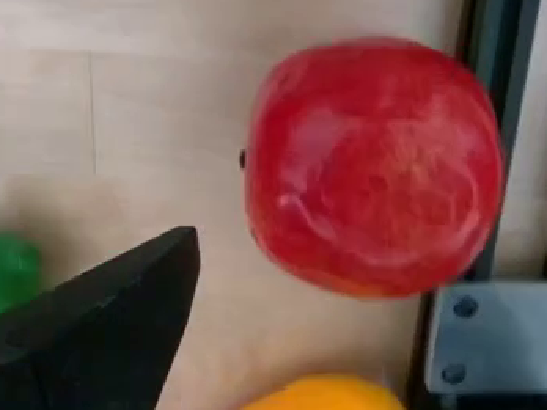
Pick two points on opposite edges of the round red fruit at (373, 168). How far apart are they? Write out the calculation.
Physical size ≈ 6.8 cm
Edges: (244, 168), (502, 168)
Apparent size = 502 - 244 = 258 px
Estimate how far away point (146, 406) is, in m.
0.08
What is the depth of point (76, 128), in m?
0.18
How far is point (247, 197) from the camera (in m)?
0.14
